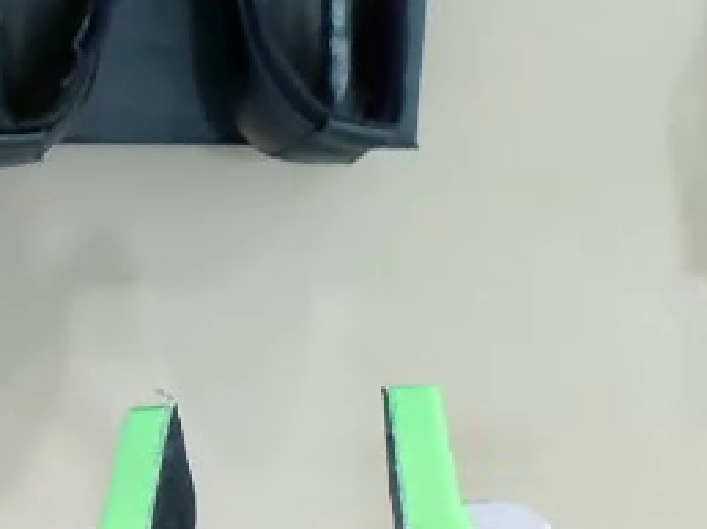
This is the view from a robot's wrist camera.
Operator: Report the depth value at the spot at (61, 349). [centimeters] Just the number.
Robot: 45.6
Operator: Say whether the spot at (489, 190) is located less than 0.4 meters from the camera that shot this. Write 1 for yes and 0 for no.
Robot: 0
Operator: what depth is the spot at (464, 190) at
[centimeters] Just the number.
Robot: 53.2
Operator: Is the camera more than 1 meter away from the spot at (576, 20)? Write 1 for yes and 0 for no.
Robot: 0
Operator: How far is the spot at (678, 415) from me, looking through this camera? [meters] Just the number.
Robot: 0.590
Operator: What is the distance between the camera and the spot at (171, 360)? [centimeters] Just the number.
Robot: 47.5
